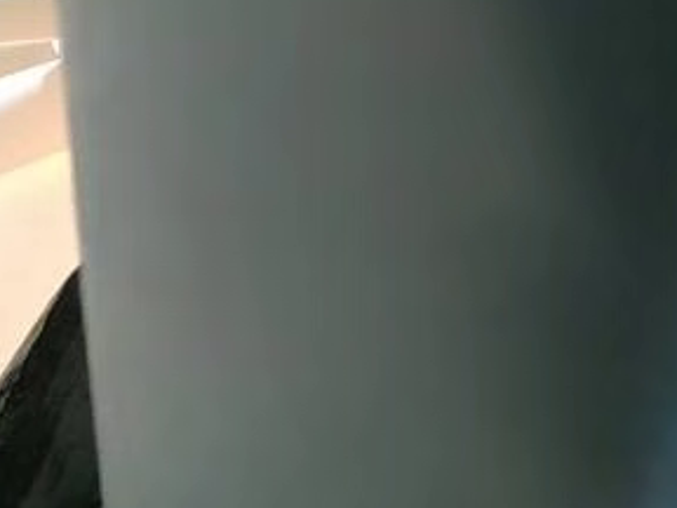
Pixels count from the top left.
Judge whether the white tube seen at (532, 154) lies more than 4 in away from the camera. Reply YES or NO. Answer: NO
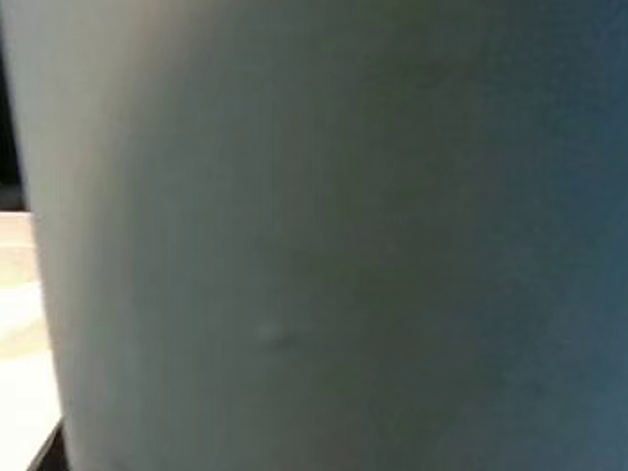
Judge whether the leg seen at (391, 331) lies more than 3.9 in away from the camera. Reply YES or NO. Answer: NO
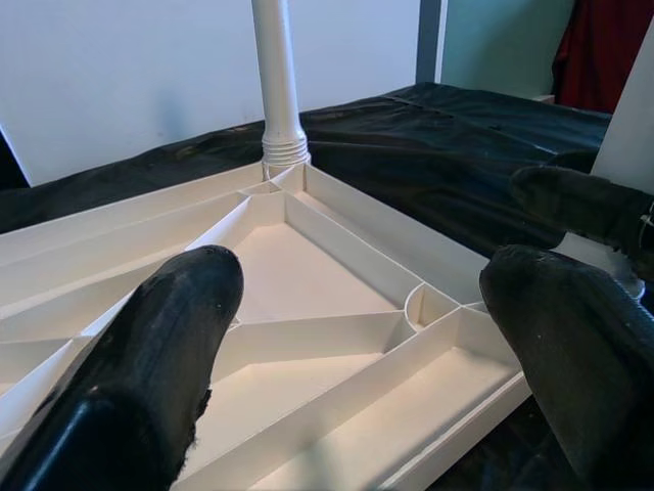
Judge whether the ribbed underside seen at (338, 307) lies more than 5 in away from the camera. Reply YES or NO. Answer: YES
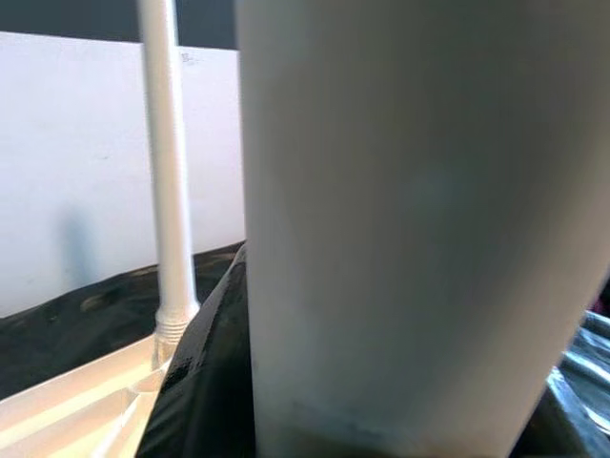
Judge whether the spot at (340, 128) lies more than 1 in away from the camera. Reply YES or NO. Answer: YES
